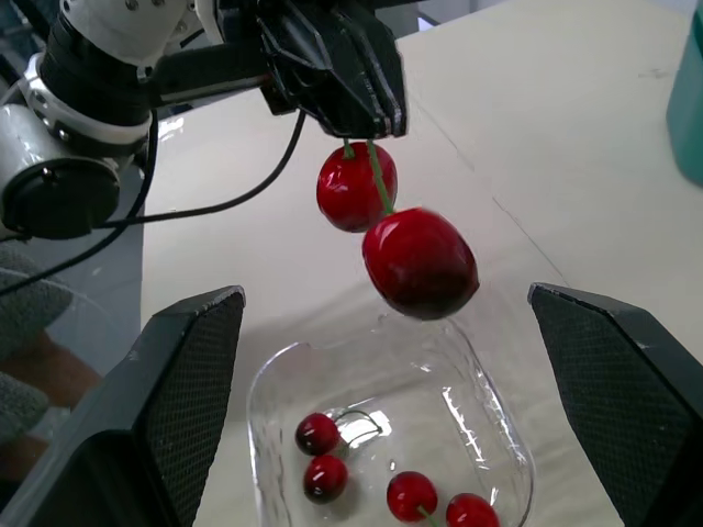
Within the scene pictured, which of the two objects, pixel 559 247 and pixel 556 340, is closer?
pixel 556 340

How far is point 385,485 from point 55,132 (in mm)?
297

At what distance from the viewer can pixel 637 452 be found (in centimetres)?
6.6

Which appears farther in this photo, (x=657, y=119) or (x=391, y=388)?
(x=657, y=119)

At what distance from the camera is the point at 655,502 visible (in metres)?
0.063

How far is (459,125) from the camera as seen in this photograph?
548 mm

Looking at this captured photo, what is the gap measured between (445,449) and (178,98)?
27.1 centimetres

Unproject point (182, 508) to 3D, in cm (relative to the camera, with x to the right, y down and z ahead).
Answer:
(-2.6, 3.7, 6.4)

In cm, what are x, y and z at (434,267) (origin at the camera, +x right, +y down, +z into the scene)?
(1.8, 0.0, 9.5)

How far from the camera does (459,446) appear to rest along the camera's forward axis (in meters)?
0.299

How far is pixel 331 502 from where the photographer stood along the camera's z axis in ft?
0.916

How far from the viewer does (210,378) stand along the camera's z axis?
7.8cm

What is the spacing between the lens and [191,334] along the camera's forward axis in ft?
0.231

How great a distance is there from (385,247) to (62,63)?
22.3 centimetres

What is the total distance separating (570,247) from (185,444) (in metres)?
0.396

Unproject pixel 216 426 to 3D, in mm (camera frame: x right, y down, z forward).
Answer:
(-26, 30, 81)

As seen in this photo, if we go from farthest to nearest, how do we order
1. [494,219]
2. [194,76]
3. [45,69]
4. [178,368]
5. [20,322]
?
[20,322]
[494,219]
[45,69]
[194,76]
[178,368]

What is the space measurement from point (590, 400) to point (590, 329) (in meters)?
0.013

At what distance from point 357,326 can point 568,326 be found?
0.983 feet

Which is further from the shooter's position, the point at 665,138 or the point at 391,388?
the point at 665,138

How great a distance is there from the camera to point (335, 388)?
1.140ft

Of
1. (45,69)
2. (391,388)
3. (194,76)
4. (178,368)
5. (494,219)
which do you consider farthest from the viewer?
(494,219)

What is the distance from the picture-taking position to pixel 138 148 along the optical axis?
272mm
